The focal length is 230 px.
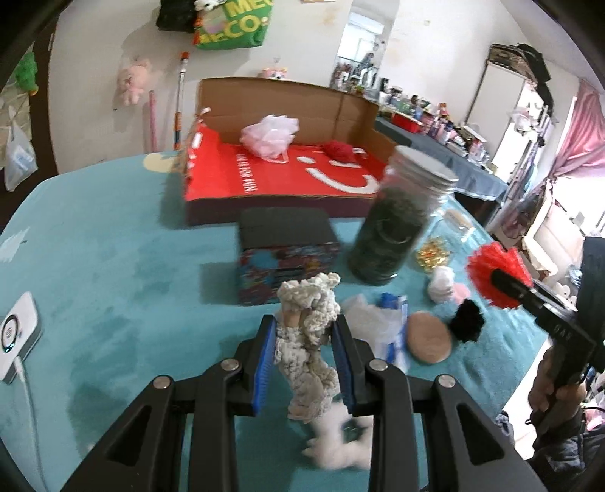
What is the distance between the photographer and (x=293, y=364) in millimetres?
106

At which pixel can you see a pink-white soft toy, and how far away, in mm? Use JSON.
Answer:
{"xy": [442, 284], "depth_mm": 219}

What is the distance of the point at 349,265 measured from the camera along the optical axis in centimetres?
23.2

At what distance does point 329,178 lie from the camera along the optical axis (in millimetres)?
361

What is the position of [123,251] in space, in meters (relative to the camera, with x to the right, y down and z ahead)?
(-0.182, -0.012, 0.183)

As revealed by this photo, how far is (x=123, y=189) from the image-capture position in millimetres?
252

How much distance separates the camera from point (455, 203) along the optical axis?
17.86 inches

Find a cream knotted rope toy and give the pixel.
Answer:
[308, 314]

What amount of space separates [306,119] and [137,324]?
1.471 ft

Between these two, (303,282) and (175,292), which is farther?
(175,292)

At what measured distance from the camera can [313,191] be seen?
317mm

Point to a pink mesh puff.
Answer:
(270, 136)

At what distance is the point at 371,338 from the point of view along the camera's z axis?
164mm

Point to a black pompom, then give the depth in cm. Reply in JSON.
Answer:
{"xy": [467, 320], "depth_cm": 18.1}

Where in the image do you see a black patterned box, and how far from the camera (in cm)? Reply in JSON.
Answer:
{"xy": [287, 257], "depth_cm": 14.9}

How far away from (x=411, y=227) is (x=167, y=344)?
0.207 meters

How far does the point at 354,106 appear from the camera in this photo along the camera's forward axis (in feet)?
1.331

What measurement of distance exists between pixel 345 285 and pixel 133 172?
14.43 inches

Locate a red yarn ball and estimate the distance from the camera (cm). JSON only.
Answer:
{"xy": [338, 151], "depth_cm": 42.1}

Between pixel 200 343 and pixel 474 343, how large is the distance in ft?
0.881

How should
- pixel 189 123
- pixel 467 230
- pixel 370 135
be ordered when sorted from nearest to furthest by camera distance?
pixel 467 230 < pixel 370 135 < pixel 189 123

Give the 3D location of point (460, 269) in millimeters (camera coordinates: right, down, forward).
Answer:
(227, 10, 279)

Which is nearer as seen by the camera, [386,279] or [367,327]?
[367,327]
